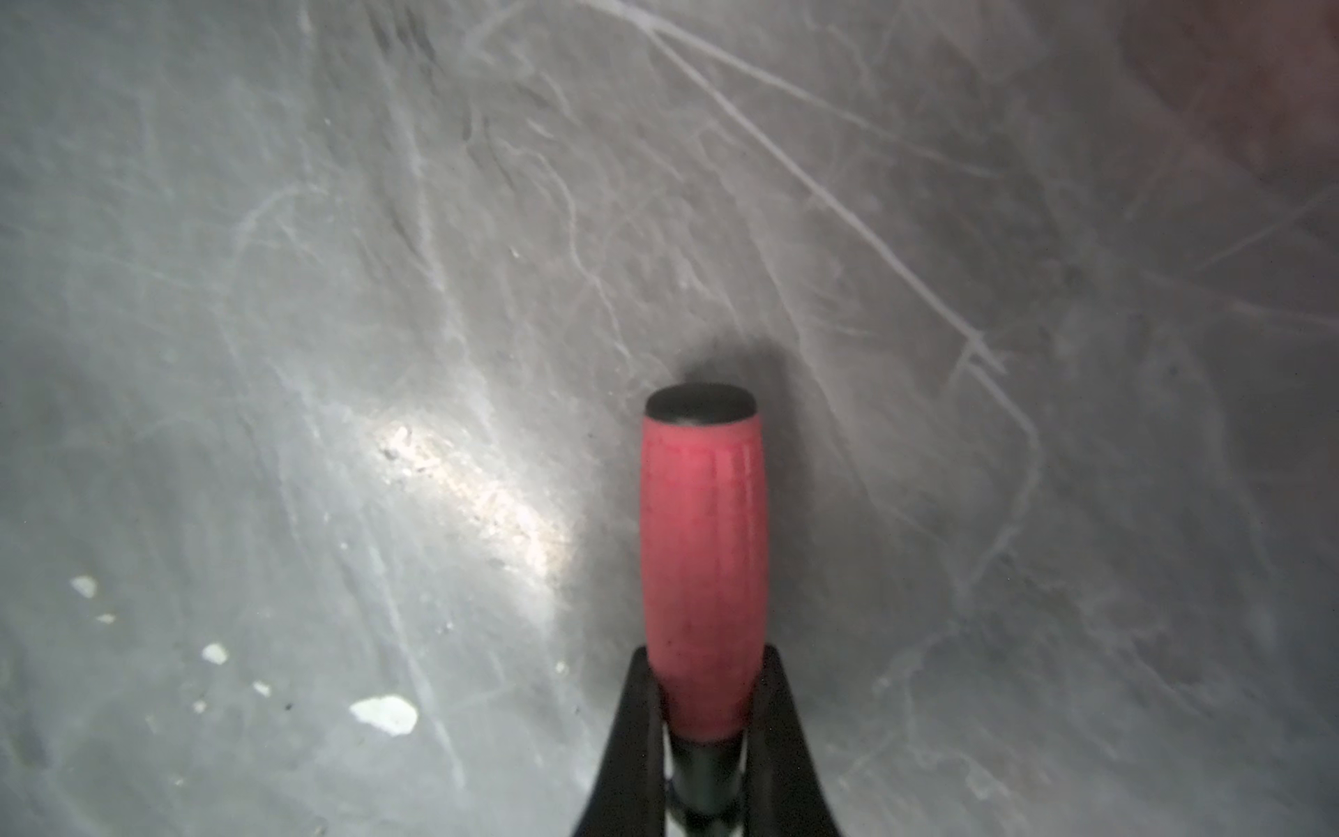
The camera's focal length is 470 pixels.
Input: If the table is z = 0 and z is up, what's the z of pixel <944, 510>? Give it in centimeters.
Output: 0.0
